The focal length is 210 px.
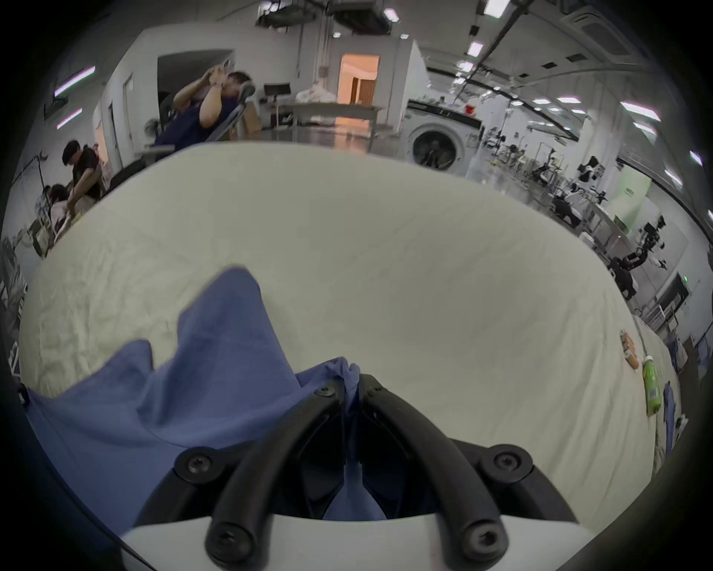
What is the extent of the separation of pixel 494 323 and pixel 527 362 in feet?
0.196

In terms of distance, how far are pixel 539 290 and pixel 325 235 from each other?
1.102 feet

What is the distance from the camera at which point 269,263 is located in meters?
0.225

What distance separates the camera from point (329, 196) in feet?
1.140

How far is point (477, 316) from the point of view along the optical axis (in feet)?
0.672

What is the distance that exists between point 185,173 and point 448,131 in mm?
1649

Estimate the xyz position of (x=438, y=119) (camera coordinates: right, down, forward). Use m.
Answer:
(0.607, -1.230, 1.167)

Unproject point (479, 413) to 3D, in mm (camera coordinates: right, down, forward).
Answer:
(104, 108, 138)

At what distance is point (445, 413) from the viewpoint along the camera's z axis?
0.140 m

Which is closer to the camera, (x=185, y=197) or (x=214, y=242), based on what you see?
(x=214, y=242)

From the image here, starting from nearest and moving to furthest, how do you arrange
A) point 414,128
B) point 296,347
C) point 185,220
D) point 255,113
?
point 296,347 → point 185,220 → point 414,128 → point 255,113

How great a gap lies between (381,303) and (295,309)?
0.083 m

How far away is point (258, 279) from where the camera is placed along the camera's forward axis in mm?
208

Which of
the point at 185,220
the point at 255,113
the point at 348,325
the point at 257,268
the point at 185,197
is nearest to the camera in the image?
the point at 348,325

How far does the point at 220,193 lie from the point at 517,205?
2.620ft

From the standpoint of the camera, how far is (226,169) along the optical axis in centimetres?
44.3

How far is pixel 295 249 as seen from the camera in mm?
245

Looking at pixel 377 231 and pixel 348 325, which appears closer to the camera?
pixel 348 325

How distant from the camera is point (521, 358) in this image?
173 mm

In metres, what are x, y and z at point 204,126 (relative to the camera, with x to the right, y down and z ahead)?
(-0.848, -0.888, 0.747)

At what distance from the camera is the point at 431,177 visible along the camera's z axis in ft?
1.672

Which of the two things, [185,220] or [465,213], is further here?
[465,213]

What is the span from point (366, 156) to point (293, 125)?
1.667 m
